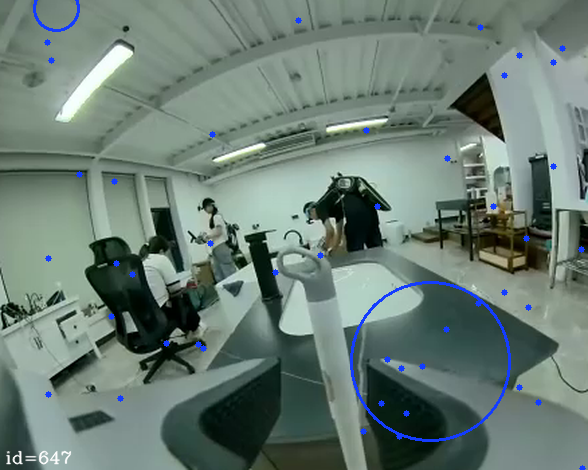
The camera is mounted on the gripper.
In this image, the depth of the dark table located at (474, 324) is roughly 0.20 meters.
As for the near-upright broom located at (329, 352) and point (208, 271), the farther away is point (208, 271).
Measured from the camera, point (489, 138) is 3.08 meters away.
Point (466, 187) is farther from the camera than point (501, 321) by 3.65 meters.
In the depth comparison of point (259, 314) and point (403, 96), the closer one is point (259, 314).
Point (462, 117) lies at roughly 3.31 meters from the camera.
